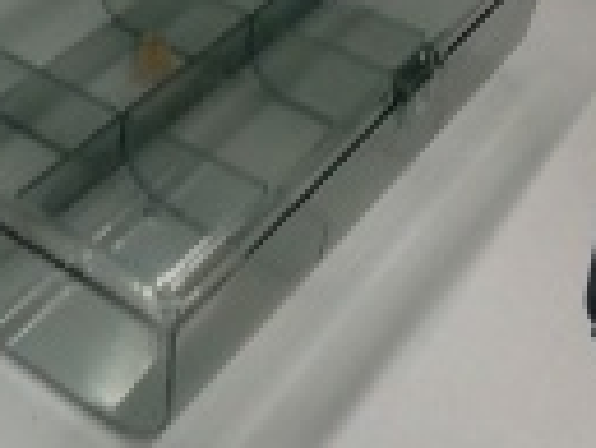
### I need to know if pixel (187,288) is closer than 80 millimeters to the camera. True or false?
false

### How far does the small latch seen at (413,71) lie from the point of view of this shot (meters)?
Close to 0.243 meters.

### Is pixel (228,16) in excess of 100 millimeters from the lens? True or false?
true

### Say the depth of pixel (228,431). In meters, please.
Depth: 0.222 meters.

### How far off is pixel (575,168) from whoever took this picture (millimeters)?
Around 298 millimeters.

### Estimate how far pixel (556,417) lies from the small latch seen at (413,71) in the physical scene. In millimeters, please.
About 84 millimeters, straight-line.

